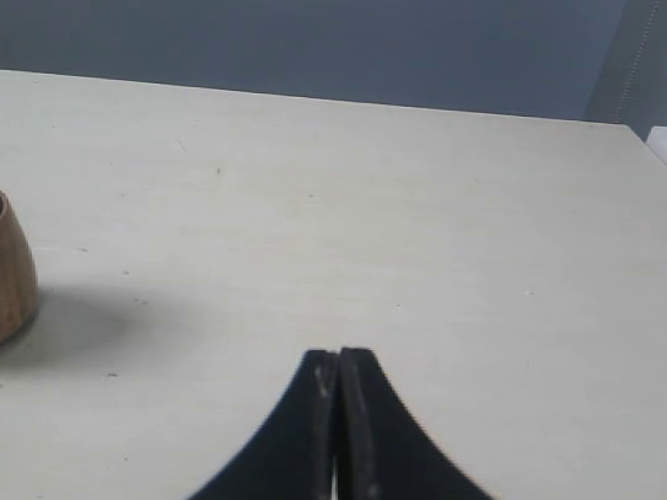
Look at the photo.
Prompt: 70cm — is point (66, 160) closer than that to the camera?
Response: yes

Prompt: Distance from camera to point (268, 324): does it exceed 20cm?
Response: yes

Prompt: the depth at point (353, 160), in cm? A rough figure will do. Reply in plain English.
Response: Point (353, 160) sits about 56cm away.

Prompt: Give me the direct distance from point (622, 39) to point (518, 53). Use cm. A rough figure will do. Reply in plain English.
Response: About 16cm, straight-line.

Prompt: How far from the camera would you say point (622, 39) is, in cm? A rough figure will do. Reply in plain English.
Response: 90cm or so.

Prompt: Between point (338, 299) and point (646, 460), what's the distance, in cm? A rough figure will do. Reply in plain English.
Response: 20cm or so.

